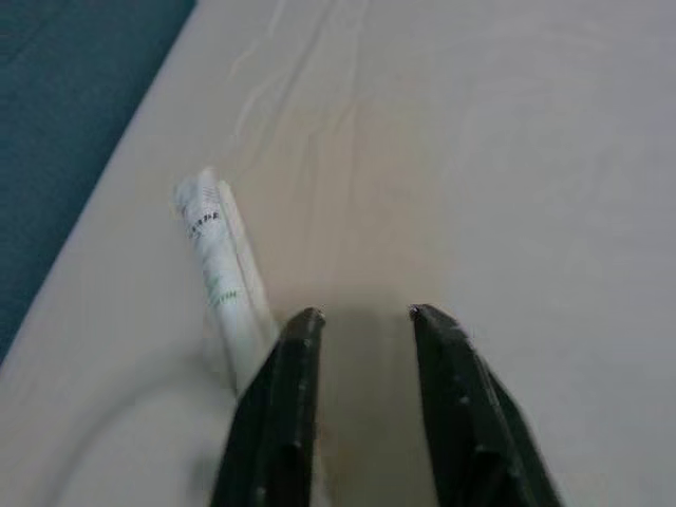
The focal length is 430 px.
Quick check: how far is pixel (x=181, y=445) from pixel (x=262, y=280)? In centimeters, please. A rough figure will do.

6

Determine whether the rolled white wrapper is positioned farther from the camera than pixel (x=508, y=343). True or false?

true

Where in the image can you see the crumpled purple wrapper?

not in view

